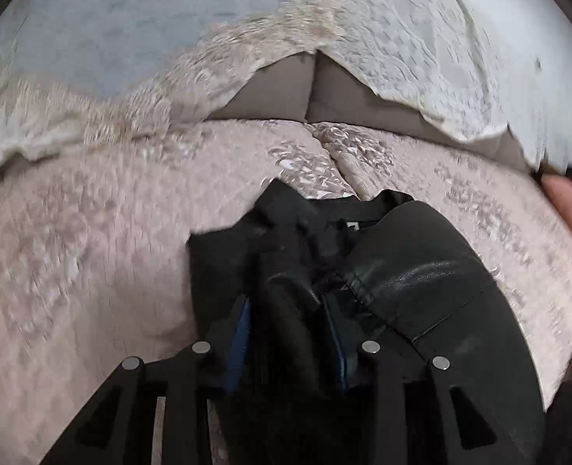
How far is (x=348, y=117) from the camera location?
441mm

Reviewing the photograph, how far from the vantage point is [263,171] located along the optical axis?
28.0 cm

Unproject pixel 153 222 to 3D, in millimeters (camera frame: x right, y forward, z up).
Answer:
(-121, 196, 10)

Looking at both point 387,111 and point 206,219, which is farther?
point 387,111

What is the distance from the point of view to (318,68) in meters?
0.387

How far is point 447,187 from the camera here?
1.110 feet

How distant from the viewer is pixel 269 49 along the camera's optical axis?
0.304 meters

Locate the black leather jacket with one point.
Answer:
(423,284)

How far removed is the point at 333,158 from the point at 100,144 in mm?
382

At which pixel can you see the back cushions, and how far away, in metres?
(314, 100), 0.436 metres

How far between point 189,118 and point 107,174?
16.2cm

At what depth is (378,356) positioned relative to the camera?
0.068 metres

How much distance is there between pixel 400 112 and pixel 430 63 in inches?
6.04

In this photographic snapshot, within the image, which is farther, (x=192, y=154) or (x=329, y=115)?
(x=329, y=115)

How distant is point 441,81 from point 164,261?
2.003 feet

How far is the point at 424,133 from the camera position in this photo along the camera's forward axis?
45.6 centimetres

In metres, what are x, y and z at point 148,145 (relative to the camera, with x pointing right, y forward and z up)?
(-0.200, 0.293, 0.129)

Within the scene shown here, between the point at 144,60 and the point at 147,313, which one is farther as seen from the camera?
the point at 144,60

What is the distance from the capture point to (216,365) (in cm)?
6.8

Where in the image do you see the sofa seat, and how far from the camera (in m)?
(91, 264), 0.151 m
